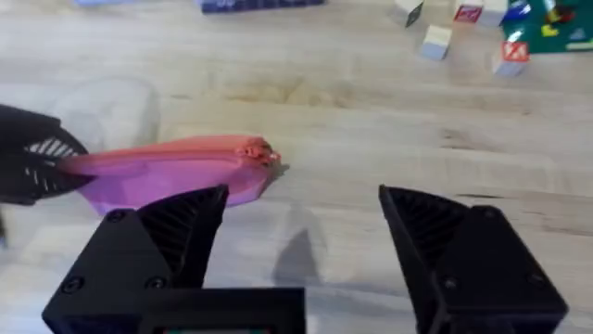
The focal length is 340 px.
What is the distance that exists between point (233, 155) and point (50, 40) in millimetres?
416

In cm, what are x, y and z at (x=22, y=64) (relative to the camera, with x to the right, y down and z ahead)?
(-42.4, -14.9, 51.7)

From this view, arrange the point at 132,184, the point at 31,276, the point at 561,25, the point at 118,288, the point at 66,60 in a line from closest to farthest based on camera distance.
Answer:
the point at 118,288, the point at 132,184, the point at 31,276, the point at 561,25, the point at 66,60

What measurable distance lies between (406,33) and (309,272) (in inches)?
13.84

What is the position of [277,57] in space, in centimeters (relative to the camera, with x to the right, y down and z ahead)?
(-3.3, -15.0, 48.4)

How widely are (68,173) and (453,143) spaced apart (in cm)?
43.5

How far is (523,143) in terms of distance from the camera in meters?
0.413

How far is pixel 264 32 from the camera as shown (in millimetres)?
502

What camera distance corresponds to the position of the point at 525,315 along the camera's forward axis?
0.098 m

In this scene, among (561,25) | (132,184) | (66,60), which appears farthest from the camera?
(66,60)

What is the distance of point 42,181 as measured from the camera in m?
0.324

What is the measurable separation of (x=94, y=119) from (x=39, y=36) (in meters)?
0.197

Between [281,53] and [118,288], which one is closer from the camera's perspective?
[118,288]

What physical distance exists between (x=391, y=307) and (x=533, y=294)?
288 mm

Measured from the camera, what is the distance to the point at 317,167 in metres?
0.422

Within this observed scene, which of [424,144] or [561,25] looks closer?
[424,144]

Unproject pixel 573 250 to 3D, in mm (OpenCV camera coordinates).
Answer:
(296, 97, 368)

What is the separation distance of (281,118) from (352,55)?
0.451ft

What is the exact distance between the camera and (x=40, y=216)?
1.406ft

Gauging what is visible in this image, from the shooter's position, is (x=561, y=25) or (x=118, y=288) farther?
(x=561, y=25)

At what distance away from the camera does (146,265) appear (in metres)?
0.114

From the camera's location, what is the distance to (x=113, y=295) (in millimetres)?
103

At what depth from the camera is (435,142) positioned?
0.422 m
